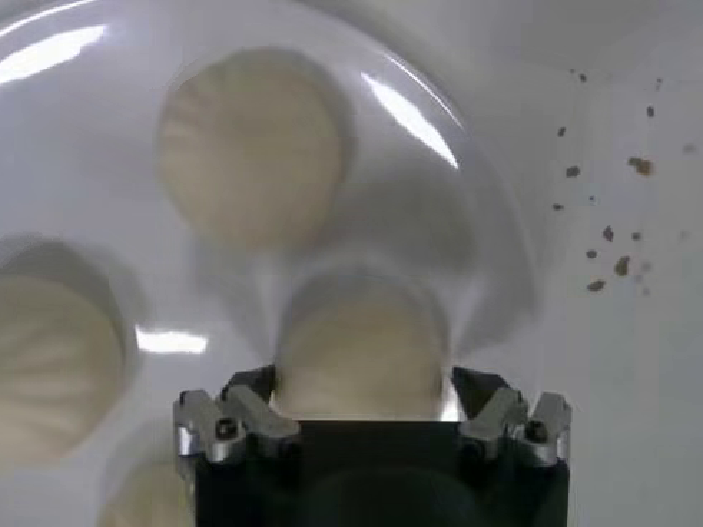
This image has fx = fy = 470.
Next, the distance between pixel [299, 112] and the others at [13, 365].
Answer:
Approximately 176 millimeters.
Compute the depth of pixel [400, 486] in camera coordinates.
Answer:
Maybe 131 millimeters.
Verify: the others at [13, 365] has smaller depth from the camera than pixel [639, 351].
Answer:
yep
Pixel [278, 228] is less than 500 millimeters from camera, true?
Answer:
yep
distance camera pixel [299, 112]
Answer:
I'd say 220 millimeters.
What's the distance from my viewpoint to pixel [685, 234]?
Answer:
The depth is 269 millimeters.
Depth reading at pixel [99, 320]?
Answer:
220 millimeters, roughly.
